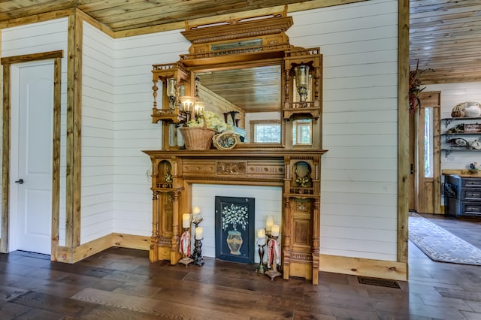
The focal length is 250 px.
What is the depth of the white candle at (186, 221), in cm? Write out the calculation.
Edge pixels: (186, 213), (186, 228)
True span ≈ 17.6 cm
Span in pixels = 228 - 213 = 15 px
Distance from the camera = focal length × true span / span in pixels = 250 × 17.6 / 15 = 293.3 cm
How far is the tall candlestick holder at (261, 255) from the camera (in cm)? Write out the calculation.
Edge pixels: (262, 237), (260, 273)
True span ≈ 37.0 cm
Span in pixels = √((262 - 260)² + (273 - 237)²) = 36 px
Distance from the camera = focal length × true span / span in pixels = 250 × 37.0 / 36 = 256.9 cm
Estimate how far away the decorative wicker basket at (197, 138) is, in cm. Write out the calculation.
Edge pixels: (179, 130), (215, 132)
True span ≈ 38.9 cm
Span in pixels = √((215 - 179)² + (132 - 130)²) = 36 px
Distance from the camera = focal length × true span / span in pixels = 250 × 38.9 / 36 = 270.1 cm
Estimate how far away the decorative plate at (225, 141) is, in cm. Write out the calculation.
Edge pixels: (212, 140), (239, 140)
True span ≈ 29.6 cm
Span in pixels = 239 - 212 = 27 px
Distance from the camera = focal length × true span / span in pixels = 250 × 29.6 / 27 = 274.1 cm
